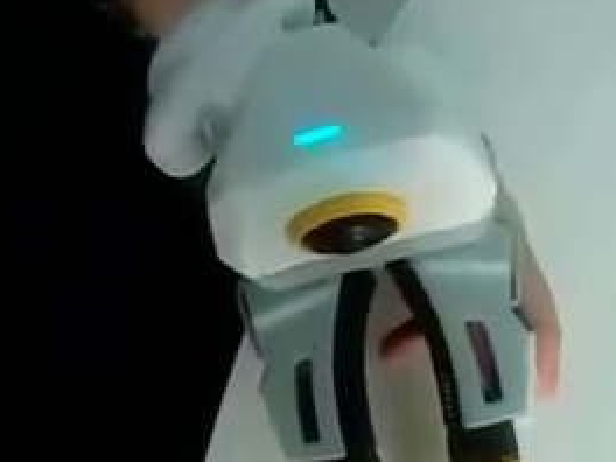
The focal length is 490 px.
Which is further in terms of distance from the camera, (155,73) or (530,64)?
(530,64)

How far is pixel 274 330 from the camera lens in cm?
16.1

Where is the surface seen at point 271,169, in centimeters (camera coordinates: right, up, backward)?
(-0.7, 1.2, -9.9)

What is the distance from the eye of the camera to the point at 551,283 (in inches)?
8.42

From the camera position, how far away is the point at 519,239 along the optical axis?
0.151m

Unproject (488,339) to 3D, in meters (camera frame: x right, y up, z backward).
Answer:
(0.055, -0.032, -0.141)

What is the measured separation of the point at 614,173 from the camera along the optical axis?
0.723ft

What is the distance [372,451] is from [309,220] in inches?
3.48

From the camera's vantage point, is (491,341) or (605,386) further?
(605,386)

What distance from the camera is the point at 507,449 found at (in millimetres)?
130

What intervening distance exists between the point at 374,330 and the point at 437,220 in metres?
0.110

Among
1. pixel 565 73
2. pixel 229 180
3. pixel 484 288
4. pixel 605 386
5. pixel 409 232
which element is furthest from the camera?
pixel 565 73

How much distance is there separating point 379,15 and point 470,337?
231mm

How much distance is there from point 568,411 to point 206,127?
0.196m

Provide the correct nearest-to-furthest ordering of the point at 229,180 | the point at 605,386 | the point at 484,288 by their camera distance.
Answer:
1. the point at 229,180
2. the point at 484,288
3. the point at 605,386

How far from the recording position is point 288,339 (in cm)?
15.9

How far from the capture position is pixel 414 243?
141 millimetres

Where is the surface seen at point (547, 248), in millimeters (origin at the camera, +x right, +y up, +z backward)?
(113, -5, -219)

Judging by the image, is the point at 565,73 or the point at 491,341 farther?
the point at 565,73

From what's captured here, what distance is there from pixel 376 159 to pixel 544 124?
0.181 m

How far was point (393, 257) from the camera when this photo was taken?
5.78 inches

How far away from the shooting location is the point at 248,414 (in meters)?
0.227

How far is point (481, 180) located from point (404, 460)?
15.1cm
